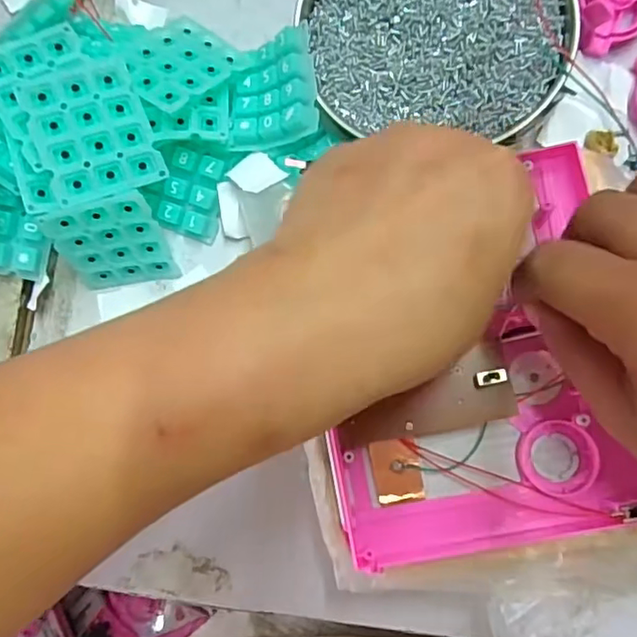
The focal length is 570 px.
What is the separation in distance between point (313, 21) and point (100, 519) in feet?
0.885

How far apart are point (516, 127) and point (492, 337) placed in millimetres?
108

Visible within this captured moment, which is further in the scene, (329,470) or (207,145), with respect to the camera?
(207,145)

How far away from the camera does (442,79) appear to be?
11.53 inches

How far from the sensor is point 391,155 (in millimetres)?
182

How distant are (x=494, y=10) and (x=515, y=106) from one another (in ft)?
0.172

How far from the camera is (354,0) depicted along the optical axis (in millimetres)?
305

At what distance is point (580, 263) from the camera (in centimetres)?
17.4

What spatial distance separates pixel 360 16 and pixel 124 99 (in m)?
0.133

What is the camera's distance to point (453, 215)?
0.538 feet

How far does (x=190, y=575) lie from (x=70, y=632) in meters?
0.675

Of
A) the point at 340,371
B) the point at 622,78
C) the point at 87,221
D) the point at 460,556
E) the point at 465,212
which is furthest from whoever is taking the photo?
the point at 622,78

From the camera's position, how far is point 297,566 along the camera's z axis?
0.906 ft

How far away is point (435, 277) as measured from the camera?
0.509 feet

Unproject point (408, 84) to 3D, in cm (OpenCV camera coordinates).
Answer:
(4.7, -12.3, 29.9)

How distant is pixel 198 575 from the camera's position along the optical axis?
28.2 cm

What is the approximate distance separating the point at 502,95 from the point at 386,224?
0.162 metres

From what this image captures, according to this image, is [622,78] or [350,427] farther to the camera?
[622,78]

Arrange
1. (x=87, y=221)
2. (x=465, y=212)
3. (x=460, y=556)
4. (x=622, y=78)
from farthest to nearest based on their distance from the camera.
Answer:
(x=622, y=78) → (x=87, y=221) → (x=460, y=556) → (x=465, y=212)

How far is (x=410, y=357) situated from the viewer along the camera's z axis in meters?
0.155

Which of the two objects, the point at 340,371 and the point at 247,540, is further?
the point at 247,540

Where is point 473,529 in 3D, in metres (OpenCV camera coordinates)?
(0.064, 0.088, 0.237)

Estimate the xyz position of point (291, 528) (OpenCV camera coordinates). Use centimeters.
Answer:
(-1.3, 10.2, 27.7)
